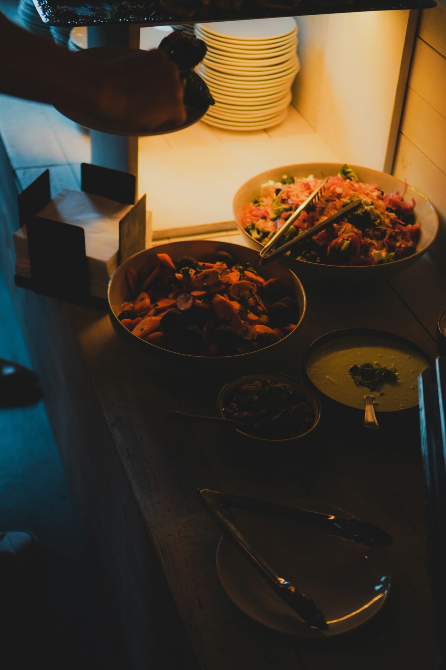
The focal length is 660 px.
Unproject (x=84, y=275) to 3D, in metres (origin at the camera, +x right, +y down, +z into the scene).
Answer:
(-0.29, -0.13, 1.41)

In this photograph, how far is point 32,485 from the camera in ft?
6.51

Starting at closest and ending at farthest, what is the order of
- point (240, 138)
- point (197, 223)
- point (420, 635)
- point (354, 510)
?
point (420, 635) < point (354, 510) < point (197, 223) < point (240, 138)

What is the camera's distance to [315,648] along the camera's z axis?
2.83 ft

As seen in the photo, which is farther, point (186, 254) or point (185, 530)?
point (186, 254)

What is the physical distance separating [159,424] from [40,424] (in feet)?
3.58

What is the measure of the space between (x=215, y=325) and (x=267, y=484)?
310 mm

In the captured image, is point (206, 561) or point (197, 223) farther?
point (197, 223)

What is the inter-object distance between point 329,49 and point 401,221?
69cm

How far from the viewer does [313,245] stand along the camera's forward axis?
56.6 inches

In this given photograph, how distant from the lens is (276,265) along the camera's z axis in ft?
4.51

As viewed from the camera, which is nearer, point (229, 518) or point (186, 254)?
point (229, 518)

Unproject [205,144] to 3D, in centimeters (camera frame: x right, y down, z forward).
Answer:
(-5, -58, 201)

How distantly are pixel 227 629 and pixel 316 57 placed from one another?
5.53 ft

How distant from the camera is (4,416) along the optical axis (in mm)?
2166

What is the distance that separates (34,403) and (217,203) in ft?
3.04

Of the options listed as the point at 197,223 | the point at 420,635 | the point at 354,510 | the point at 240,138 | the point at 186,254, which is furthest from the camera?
the point at 240,138

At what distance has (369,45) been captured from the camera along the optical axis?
5.59ft

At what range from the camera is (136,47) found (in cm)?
140

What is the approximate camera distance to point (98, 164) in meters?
1.70

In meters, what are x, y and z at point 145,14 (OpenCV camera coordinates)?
(-0.14, -0.58, 1.21)

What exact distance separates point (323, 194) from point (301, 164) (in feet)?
0.59

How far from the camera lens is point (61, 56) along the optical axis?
3.22 feet
